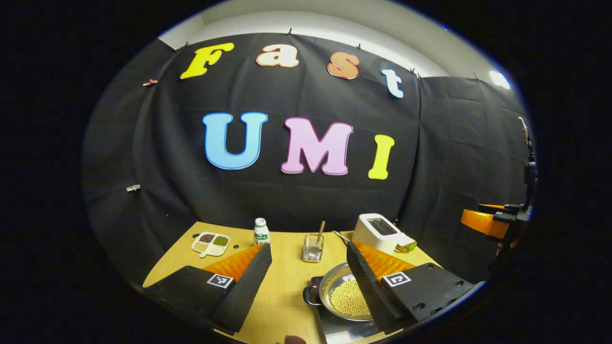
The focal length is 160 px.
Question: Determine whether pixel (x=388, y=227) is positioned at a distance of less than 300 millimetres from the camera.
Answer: No

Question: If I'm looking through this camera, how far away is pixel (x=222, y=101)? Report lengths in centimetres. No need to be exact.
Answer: Somewhere near 59 centimetres.

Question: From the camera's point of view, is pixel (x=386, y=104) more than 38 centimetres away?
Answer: Yes

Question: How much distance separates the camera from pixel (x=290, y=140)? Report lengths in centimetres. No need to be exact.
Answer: Roughly 71 centimetres from the viewpoint.

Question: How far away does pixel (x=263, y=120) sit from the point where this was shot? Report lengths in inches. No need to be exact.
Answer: Pixel (x=263, y=120) sits about 26 inches away.

